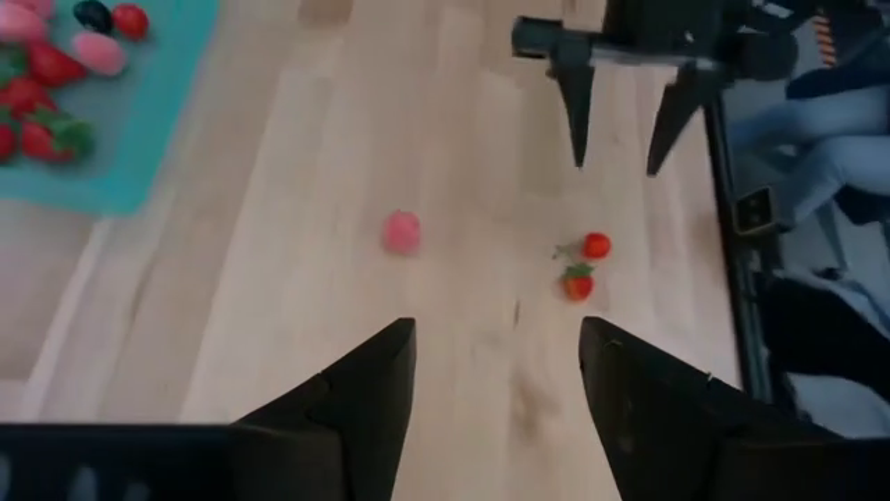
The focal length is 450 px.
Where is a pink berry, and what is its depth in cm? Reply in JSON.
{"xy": [403, 223], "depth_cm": 36.2}
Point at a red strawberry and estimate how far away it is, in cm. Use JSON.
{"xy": [22, 92], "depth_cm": 31.6}
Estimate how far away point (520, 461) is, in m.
0.346
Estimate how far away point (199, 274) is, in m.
0.332
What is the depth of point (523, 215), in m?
0.426
